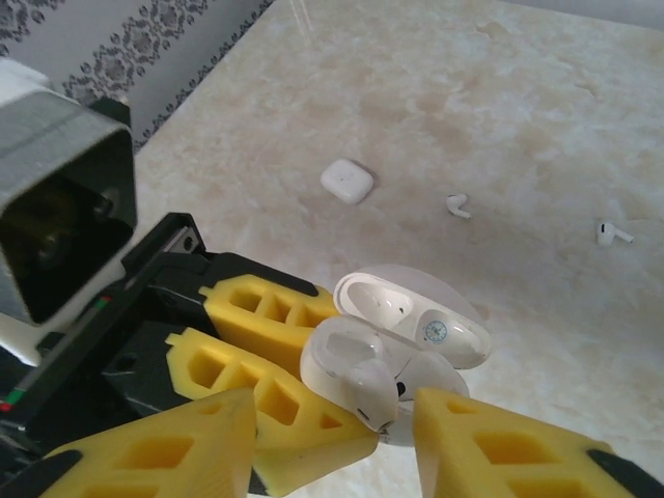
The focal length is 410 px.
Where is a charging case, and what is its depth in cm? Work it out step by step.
Position in the image: (399, 300)
Opposite edges: (347, 275), (490, 344)
Apparent span = √((490 - 347)² + (344 - 275)²) = 159 px
Actual span ≈ 4.7 cm
Depth = focal length · actual span / apparent span = 410 · 4.7 / 159 = 12.1 cm
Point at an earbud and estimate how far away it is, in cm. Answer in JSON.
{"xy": [607, 232], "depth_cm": 39.5}
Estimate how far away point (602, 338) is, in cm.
36.2
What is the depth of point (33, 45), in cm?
50.4
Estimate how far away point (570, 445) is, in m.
0.064
